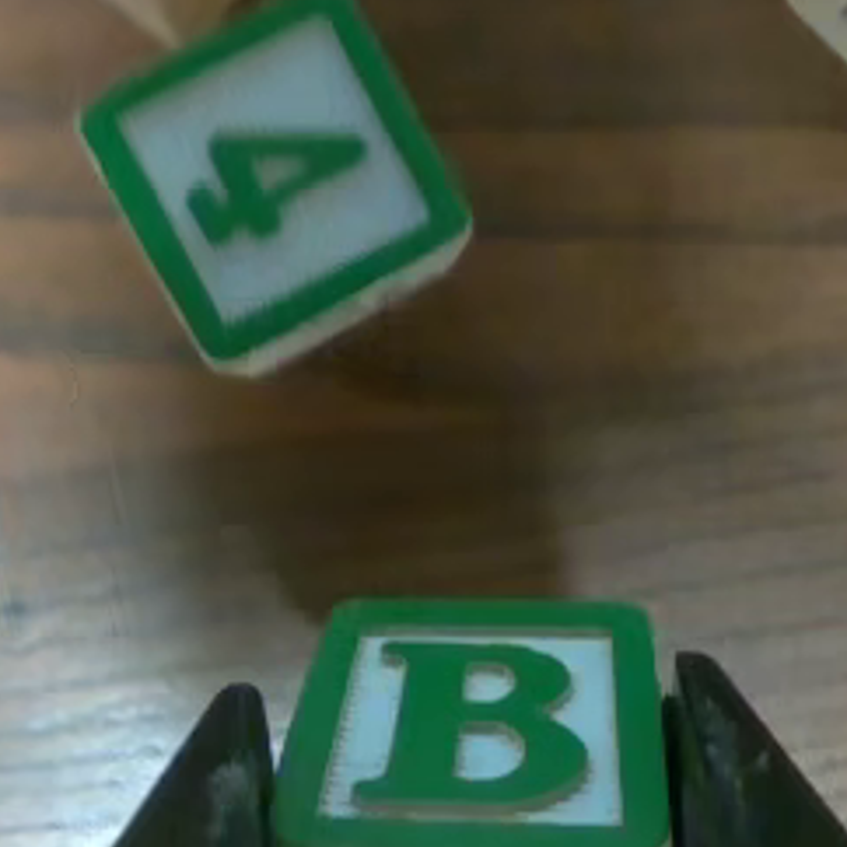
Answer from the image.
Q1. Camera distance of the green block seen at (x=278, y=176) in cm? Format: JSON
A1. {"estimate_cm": 11.2}

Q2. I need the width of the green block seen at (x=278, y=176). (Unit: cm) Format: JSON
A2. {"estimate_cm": 3.0}

